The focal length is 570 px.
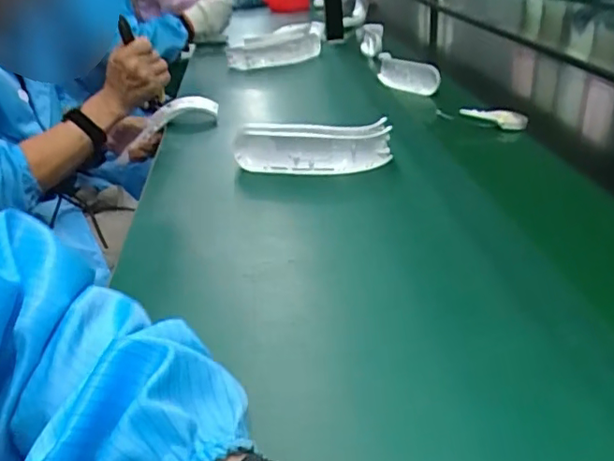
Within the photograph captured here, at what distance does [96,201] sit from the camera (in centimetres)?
97.1

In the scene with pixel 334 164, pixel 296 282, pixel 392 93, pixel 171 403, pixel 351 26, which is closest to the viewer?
pixel 171 403

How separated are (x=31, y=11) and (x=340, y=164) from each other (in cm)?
65.5

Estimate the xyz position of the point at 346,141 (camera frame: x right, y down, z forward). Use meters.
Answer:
(0.049, -0.108, 0.694)

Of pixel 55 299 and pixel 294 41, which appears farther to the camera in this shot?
pixel 294 41

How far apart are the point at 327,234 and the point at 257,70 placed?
71.2cm

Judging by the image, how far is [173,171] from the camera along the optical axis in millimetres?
761

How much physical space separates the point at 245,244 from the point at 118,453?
1.221 ft

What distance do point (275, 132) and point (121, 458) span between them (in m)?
0.557

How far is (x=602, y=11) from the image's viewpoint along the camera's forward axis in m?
1.834

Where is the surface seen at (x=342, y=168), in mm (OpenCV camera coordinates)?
(45, -80, 729)

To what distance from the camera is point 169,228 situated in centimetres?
61.0

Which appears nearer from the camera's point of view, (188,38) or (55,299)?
(55,299)

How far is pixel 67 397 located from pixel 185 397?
0.167 ft

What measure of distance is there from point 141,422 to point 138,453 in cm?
1.1

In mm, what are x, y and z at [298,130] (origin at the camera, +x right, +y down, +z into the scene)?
(-11, -124, 704)

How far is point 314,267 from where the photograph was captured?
506 mm

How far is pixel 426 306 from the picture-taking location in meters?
0.457

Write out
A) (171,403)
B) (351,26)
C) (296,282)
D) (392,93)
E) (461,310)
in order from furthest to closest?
1. (351,26)
2. (392,93)
3. (296,282)
4. (461,310)
5. (171,403)

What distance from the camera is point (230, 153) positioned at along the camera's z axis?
75.6 centimetres

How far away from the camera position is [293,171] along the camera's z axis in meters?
0.721

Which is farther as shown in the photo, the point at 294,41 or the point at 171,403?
the point at 294,41

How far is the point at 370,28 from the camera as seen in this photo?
1319 mm
